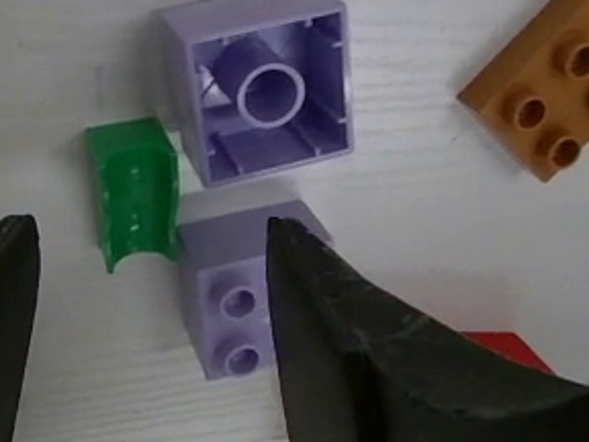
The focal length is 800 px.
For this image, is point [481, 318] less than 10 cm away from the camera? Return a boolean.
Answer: false
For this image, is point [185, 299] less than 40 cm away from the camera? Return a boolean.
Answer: true
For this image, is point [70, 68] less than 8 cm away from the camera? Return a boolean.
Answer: false
